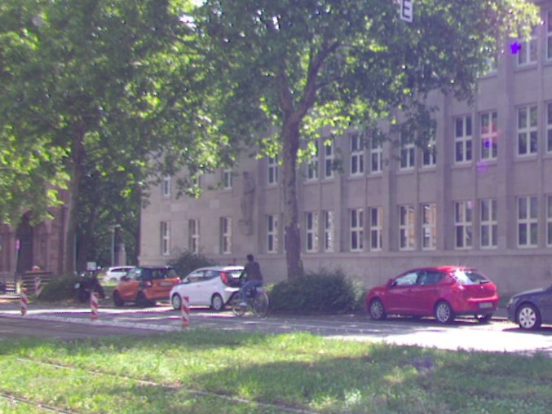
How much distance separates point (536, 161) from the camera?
29.9 metres

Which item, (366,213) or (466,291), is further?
(366,213)

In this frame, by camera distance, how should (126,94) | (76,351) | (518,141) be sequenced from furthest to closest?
(518,141) → (126,94) → (76,351)

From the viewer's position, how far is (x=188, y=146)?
31414 mm

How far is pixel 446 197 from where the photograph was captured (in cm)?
3351

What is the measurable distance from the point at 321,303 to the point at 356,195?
14.5m

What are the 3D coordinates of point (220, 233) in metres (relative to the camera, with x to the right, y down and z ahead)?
(-2.89, 1.45, 46.83)

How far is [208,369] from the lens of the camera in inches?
418

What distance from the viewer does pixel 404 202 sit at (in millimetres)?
35694

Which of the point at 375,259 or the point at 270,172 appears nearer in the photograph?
the point at 375,259

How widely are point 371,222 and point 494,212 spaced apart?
23.4 ft

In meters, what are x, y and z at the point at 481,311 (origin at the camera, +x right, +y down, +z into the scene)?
(5.02, 2.50, 19.43)

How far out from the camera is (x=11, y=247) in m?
71.8

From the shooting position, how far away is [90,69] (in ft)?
90.0

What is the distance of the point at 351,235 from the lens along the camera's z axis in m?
38.8

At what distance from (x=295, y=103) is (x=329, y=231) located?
16212mm

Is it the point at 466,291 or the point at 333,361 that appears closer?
the point at 333,361

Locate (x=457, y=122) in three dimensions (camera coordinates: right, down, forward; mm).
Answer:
(7607, -3484, 33793)

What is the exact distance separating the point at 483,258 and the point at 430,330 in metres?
13.2

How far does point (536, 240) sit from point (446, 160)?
5.68 metres

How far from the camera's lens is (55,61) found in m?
27.0

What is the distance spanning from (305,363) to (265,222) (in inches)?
1290

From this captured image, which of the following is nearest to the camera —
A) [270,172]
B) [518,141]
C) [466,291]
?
[466,291]
